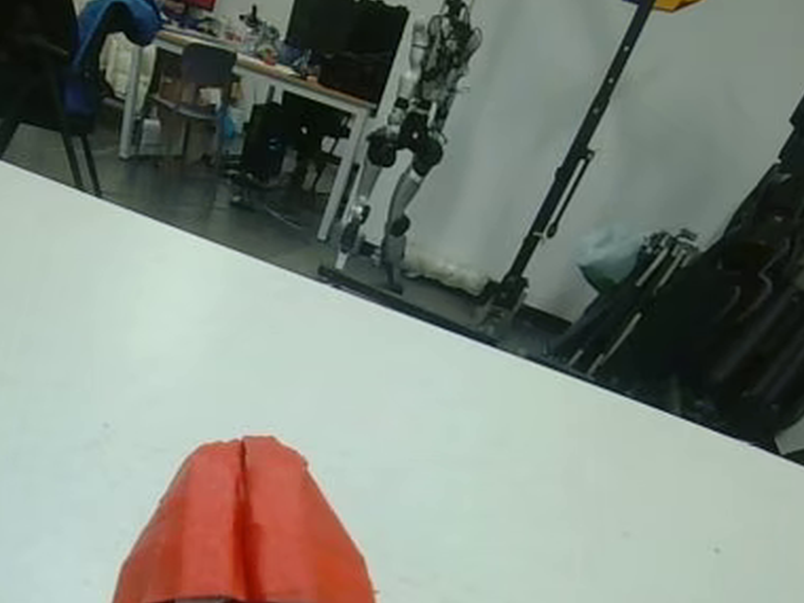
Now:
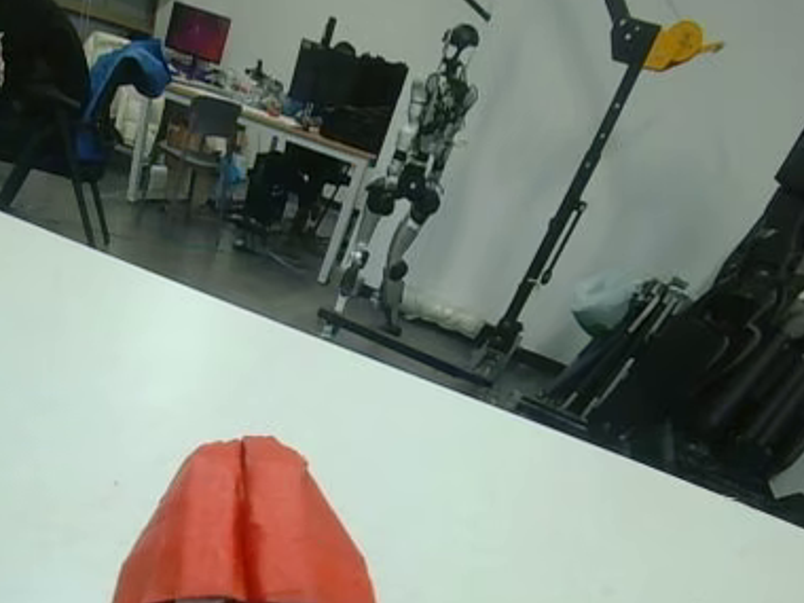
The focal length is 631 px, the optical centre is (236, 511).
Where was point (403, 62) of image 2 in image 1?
[403, 5]
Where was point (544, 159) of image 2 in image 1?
[551, 106]
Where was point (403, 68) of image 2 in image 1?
[403, 12]
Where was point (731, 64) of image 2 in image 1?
[739, 7]
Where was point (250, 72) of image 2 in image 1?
[245, 19]
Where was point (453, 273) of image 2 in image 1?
[457, 228]
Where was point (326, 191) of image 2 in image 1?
[325, 144]
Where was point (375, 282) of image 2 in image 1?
[376, 238]
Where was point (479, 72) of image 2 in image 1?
[483, 14]
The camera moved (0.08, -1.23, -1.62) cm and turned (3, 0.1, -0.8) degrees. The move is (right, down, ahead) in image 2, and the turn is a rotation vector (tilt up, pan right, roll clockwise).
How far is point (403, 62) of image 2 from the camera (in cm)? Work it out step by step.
Match in image 1: (403, 5)
Lens distortion: small
With the camera's turn undone = (403, 5) rotated by (-3, -0.1, 0.8) degrees = (402, 60)
Parallax in y = 60 - 62 = -2 px, too small to triangulate
Depth by eye ≈ 286.9 cm
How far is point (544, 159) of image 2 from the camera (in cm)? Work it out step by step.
Match in image 1: (551, 106)
Lens distortion: small
With the camera's turn undone = (551, 106) rotated by (-3, -0.1, 0.8) degrees = (545, 156)
Parallax in y = 156 - 159 = -3 px, too small to triangulate
Depth by eye ≈ 259.9 cm
